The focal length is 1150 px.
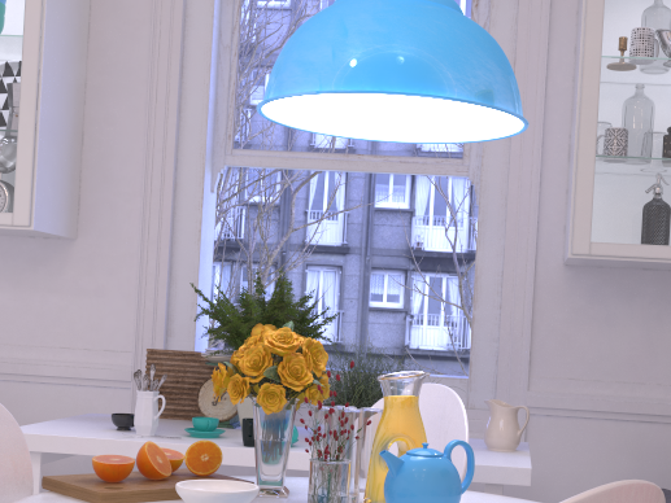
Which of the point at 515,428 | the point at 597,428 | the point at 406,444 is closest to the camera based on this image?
the point at 406,444

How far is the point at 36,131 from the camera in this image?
13.1 feet

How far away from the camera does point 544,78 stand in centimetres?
411

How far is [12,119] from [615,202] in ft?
6.69

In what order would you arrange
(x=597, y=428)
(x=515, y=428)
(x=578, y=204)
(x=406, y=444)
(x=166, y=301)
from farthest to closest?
(x=166, y=301) → (x=597, y=428) → (x=578, y=204) → (x=515, y=428) → (x=406, y=444)

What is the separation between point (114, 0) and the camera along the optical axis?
173 inches

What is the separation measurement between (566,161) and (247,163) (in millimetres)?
1200

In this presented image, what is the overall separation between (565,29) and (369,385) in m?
1.53

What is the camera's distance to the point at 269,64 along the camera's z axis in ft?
14.6

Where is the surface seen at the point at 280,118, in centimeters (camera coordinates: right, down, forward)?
(-12, -29, 256)

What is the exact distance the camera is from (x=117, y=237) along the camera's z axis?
4.34 m

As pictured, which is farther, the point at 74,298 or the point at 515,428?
the point at 74,298

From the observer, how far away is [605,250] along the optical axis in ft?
12.0

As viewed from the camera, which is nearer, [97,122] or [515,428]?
[515,428]

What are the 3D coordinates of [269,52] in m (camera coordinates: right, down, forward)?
(-0.25, -0.75, 4.45)

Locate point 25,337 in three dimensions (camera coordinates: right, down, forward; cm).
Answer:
(-115, 33, 437)

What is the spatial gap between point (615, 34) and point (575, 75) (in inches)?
11.4

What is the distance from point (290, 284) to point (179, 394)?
2.00 feet

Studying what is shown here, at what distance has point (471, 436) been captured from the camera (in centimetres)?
407

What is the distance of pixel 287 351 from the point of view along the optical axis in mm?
2207

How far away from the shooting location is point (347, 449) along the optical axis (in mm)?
2192

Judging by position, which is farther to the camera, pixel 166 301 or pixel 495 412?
pixel 166 301

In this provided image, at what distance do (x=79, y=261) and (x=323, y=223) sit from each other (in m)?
3.39
